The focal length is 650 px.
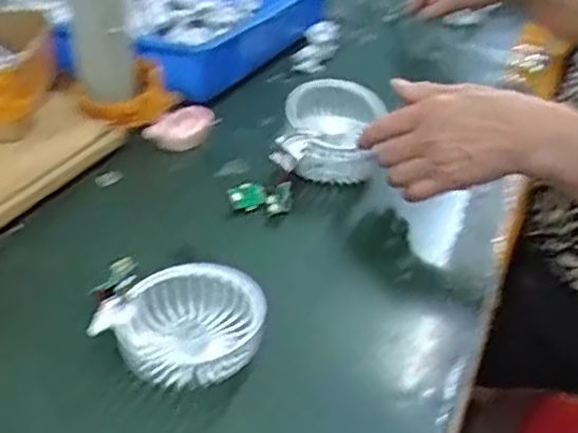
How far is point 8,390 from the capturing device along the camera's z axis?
1.317ft

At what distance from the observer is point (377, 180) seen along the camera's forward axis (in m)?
0.604

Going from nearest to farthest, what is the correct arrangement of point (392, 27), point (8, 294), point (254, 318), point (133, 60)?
point (254, 318), point (8, 294), point (133, 60), point (392, 27)

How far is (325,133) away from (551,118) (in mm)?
209

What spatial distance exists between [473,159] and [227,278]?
8.37 inches

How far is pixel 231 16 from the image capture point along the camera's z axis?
2.808ft

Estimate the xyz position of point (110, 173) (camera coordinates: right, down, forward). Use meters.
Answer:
(-0.161, -0.039, 0.587)

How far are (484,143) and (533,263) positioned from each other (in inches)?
9.79

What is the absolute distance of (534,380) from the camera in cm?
75.9

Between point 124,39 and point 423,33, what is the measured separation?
422mm

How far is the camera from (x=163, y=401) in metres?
0.399

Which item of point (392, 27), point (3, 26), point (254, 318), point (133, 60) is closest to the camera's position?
point (254, 318)

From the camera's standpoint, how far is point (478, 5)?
0.923 meters

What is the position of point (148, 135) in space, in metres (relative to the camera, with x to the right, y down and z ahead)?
(-0.138, -0.079, 0.637)

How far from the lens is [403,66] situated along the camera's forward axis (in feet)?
3.063

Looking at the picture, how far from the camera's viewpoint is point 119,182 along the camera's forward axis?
59.5 centimetres

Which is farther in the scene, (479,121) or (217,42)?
(217,42)

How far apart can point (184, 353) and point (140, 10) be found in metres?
0.559

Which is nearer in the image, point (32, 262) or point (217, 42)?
point (32, 262)

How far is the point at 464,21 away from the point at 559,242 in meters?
0.431

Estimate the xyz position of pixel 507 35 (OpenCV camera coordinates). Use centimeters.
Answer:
(30.2, -25.0, 89.6)

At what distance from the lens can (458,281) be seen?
502mm

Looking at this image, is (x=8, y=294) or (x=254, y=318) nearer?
(x=254, y=318)
